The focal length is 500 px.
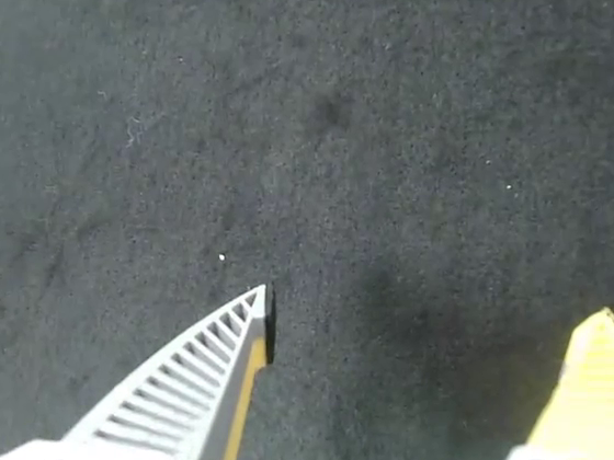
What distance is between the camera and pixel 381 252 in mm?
154

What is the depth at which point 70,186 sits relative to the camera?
0.197 metres

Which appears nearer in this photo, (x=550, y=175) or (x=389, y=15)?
(x=550, y=175)

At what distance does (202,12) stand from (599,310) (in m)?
0.169

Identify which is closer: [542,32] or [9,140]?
[542,32]

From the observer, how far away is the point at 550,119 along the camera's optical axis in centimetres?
14.6

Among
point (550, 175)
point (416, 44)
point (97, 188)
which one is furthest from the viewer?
point (97, 188)

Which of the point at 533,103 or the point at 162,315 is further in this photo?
the point at 162,315

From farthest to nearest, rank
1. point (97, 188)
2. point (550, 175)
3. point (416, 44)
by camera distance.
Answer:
point (97, 188)
point (416, 44)
point (550, 175)

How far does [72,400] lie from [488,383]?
139 mm

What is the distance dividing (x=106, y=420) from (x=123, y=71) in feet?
0.509

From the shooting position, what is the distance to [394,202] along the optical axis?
155mm

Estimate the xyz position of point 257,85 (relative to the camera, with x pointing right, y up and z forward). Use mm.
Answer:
(-18, 52, 179)

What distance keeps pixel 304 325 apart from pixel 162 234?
0.206 ft

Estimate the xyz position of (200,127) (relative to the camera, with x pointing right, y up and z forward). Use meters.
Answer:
(-0.040, 0.038, 0.183)

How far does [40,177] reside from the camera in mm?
203

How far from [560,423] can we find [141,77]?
7.15 inches

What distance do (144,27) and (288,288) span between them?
4.92 inches

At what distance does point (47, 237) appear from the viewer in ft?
0.641

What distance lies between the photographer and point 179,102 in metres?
0.189

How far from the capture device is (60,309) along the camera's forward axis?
18.6cm

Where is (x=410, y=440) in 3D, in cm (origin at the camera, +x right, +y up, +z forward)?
(2.9, -5.9, 14.1)

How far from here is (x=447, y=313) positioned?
14.4 centimetres
